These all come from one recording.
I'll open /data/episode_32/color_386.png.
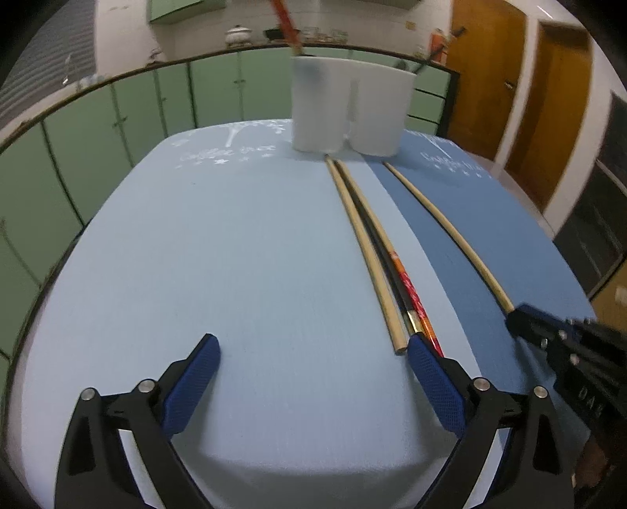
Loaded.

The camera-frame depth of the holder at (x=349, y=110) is 23.9 centimeters.
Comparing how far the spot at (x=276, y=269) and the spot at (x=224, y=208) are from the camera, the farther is the spot at (x=224, y=208).
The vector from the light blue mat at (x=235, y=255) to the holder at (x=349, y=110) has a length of 21.7 centimeters.
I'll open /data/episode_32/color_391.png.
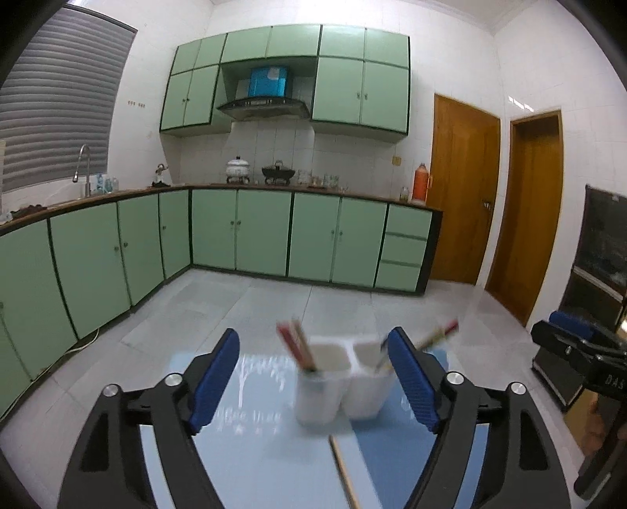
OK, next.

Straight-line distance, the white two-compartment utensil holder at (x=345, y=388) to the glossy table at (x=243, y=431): 16.7 centimeters.
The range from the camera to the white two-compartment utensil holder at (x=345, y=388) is 29.0 centimeters.
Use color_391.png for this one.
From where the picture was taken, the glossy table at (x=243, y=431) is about 28.3 centimeters away.
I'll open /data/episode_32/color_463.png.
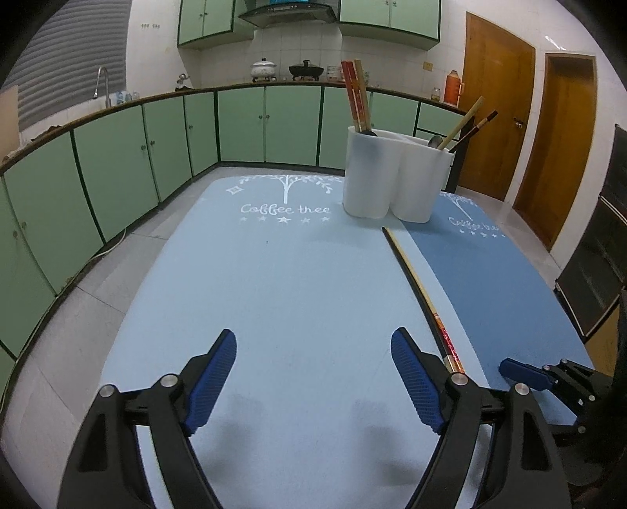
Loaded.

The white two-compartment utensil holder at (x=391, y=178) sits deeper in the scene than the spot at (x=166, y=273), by 6.8 centimeters.
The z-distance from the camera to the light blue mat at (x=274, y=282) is 23.1 centimeters.
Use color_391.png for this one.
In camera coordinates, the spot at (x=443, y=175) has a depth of 205.8 centimeters.
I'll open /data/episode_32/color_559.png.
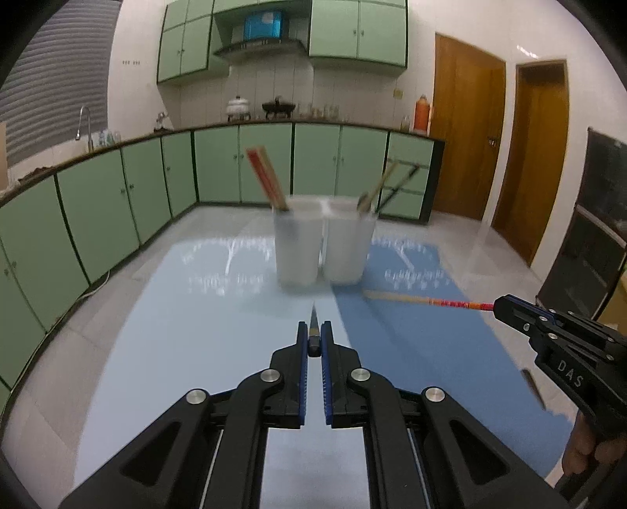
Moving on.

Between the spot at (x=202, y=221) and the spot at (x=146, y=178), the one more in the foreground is the spot at (x=146, y=178).
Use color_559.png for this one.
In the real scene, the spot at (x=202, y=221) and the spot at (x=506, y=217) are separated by 312.9 centimeters, point to point.
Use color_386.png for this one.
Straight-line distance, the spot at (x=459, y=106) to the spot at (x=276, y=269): 261.4 centimeters.
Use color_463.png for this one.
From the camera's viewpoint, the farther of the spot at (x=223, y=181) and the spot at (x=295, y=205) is the spot at (x=223, y=181).
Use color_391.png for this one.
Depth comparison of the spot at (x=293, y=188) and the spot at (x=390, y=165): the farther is the spot at (x=390, y=165).
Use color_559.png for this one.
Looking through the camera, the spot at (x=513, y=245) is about 181.5 centimeters away.
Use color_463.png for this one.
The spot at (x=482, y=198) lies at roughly 198.9 centimeters from the camera.
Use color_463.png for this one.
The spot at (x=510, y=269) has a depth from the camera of 27.7 centimeters.
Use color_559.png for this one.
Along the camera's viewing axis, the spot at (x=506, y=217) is 205.3 centimeters out.
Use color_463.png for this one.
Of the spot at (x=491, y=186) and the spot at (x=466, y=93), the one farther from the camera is the spot at (x=491, y=186).
